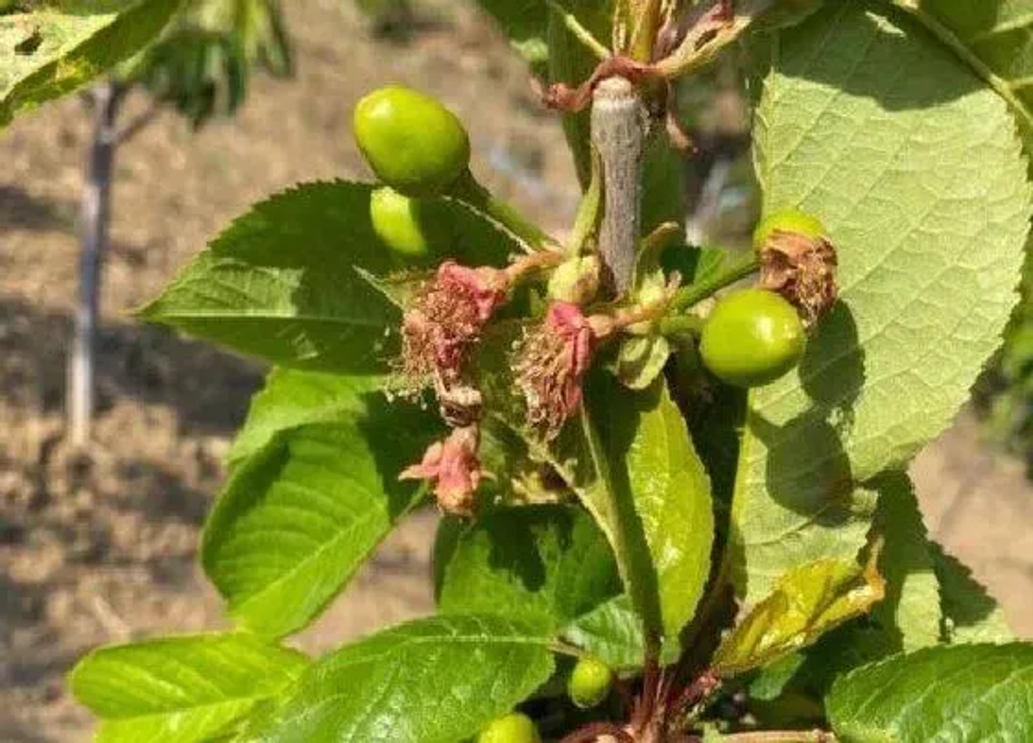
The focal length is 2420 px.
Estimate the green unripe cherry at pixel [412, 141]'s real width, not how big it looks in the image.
1.2 cm
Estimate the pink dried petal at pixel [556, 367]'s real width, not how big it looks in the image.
0.7 cm
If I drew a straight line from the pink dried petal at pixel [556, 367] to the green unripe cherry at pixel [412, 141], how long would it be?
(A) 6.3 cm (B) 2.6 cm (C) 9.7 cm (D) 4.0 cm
B
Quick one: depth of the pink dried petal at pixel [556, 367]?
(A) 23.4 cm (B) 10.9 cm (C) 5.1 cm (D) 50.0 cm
A
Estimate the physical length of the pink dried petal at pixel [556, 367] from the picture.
1.3 cm
